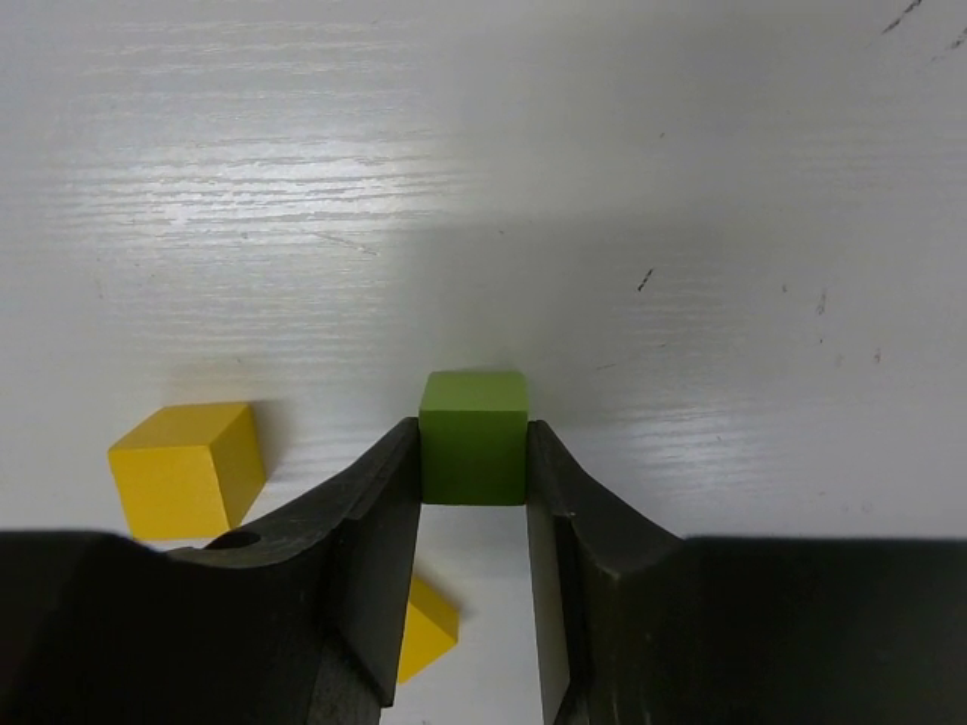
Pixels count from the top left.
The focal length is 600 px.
**how far left-right is the yellow cube at x=189, y=475 relative to the hand
I need it in millimeters. A rough figure will do. Use a full sentence.**
Relative to the jaws, the side-to-side position of the yellow cube at x=189, y=475 is 66 millimeters left.

**What depth does the camera see the yellow cube at x=189, y=475 at (millimeters)? A rough figure will do. Use a full sentence.**
In this image, the depth of the yellow cube at x=189, y=475 is roughly 137 millimeters.

